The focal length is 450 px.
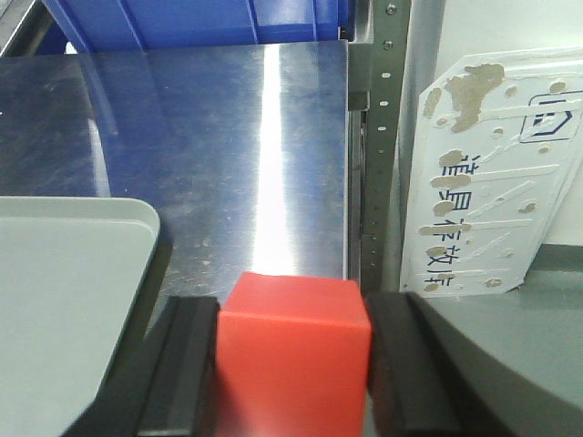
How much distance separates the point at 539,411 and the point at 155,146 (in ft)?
1.259

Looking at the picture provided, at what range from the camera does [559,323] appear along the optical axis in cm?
107.1

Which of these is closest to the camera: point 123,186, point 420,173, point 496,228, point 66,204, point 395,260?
point 66,204

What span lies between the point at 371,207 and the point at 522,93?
325 mm

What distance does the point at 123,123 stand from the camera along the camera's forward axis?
0.433m

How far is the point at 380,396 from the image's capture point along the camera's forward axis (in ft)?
0.303

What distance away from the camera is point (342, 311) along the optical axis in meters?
0.104

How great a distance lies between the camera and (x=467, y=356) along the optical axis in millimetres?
84

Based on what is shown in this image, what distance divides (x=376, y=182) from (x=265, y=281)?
0.739 meters

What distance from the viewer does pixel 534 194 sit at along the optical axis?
0.905m

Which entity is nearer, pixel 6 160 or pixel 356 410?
pixel 356 410

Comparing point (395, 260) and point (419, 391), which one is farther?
point (395, 260)

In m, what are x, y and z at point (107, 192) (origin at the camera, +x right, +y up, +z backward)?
(-0.151, 0.009, -0.372)

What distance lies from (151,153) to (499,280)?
38.15 inches

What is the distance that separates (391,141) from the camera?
2.508 ft

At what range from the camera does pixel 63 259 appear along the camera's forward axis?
0.324 metres

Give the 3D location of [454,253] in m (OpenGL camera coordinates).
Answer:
(0.368, -0.114, -1.032)

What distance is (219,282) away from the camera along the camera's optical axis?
30.6 centimetres

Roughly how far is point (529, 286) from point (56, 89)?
1.120 m

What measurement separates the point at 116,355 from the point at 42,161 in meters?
0.220

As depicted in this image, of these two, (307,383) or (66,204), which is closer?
(307,383)

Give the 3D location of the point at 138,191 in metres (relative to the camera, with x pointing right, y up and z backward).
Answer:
(-0.125, 0.010, -0.370)

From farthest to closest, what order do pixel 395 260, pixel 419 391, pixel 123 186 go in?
1. pixel 395 260
2. pixel 123 186
3. pixel 419 391
